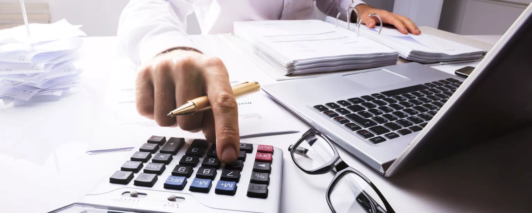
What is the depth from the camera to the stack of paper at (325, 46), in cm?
66.7
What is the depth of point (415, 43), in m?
0.770
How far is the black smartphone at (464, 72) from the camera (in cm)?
65.2
